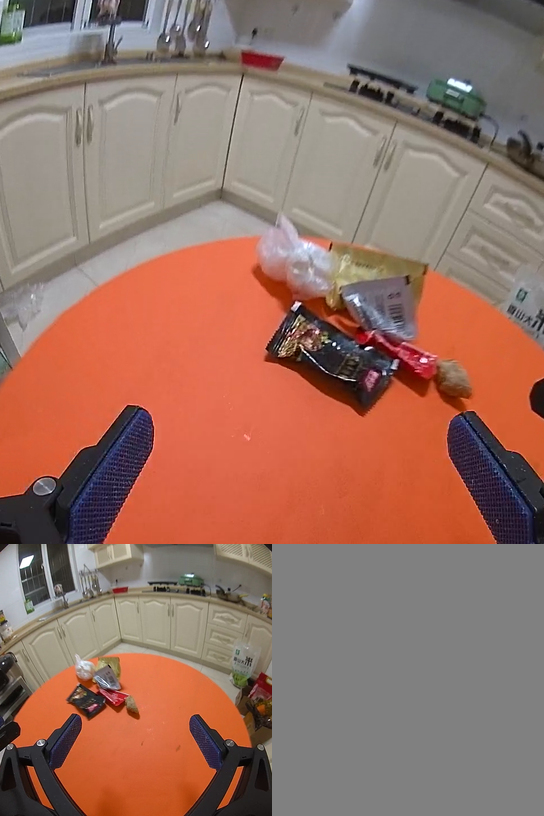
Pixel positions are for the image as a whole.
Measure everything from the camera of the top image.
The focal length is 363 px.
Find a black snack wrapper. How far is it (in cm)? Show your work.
Location: (332, 356)
Endpoints: (279, 326), (387, 389)
Apparent size = √((387 - 279)² + (389 - 326)²) = 125 px
Actual size ≈ 10.9 cm
Depth = focal length × actual size / apparent size = 363 × 10.9 / 125 = 31.7 cm
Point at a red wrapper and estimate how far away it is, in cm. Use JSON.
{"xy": [402, 351], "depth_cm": 33.2}
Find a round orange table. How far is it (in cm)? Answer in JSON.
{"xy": [195, 482], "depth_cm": 20.9}
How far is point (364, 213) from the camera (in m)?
1.687
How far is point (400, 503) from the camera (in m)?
0.229
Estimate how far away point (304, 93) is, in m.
1.508
